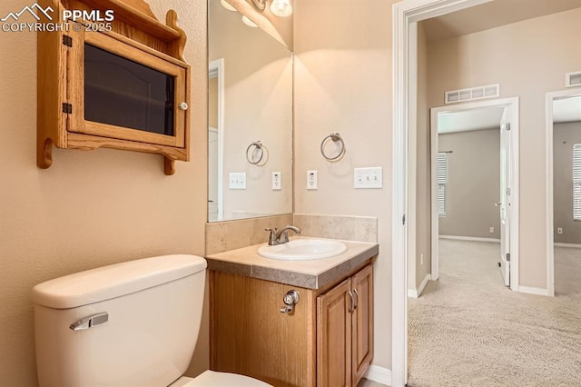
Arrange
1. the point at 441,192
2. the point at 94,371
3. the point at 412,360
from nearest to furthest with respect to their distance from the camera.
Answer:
1. the point at 94,371
2. the point at 412,360
3. the point at 441,192

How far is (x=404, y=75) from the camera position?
1.74 m

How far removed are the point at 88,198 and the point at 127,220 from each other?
0.15 metres

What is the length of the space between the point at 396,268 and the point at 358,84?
1.08 metres

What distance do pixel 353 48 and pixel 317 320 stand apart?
60.6 inches

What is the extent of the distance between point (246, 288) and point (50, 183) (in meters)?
0.79

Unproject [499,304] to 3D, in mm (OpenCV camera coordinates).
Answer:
(1997, 1061, 3016)

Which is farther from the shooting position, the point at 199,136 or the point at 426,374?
the point at 426,374

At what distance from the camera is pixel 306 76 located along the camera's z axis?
207 centimetres

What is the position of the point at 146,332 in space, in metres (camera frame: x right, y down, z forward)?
(-0.43, 0.42, 0.95)

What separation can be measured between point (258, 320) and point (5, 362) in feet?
2.57

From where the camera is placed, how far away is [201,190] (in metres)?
1.44

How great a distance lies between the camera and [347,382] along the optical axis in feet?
4.80

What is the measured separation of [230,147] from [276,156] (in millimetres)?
403

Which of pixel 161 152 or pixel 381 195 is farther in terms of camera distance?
pixel 381 195

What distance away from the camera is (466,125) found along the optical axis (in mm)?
6164

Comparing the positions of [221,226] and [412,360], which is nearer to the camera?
[221,226]

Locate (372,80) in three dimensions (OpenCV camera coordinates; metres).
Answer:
(0.47, -0.65, 1.82)

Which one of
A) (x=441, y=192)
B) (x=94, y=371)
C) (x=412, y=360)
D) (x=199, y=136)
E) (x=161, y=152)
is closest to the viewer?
(x=94, y=371)

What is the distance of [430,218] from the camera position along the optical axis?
3809 millimetres

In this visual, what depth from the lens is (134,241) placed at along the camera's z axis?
115cm

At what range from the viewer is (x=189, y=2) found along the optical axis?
1395 mm

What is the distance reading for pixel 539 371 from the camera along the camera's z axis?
6.33 ft
